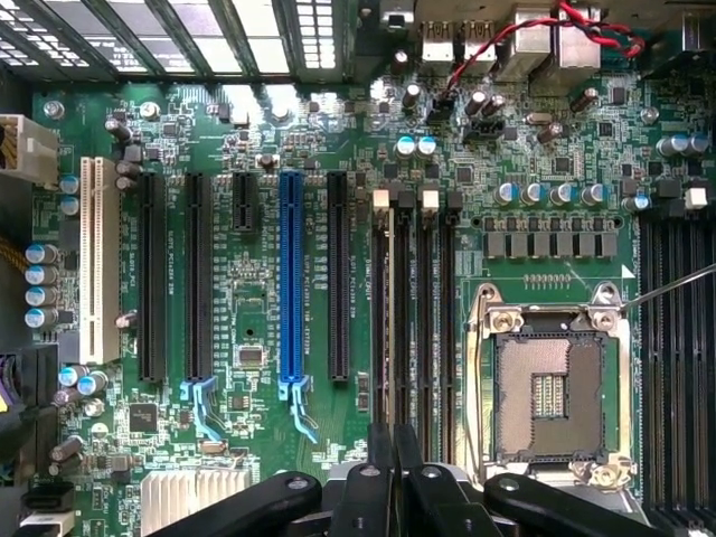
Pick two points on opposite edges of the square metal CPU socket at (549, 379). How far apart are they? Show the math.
Real size ≈ 7.7 cm
Opposite edges: (549, 303), (549, 472)
Size in pixels = 472 - 303 = 169 px
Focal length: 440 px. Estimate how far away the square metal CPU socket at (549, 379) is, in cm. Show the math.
Depth = focal length * real size / size in pixels = 440 * 7.7 / 169 = 20.0 cm
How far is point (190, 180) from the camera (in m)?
0.19
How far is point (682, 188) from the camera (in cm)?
20.1
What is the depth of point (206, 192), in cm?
19.4
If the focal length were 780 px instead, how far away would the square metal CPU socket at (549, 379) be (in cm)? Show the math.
Depth = focal length * real size / size in pixels = 780 * 7.7 / 169 = 35.5 cm
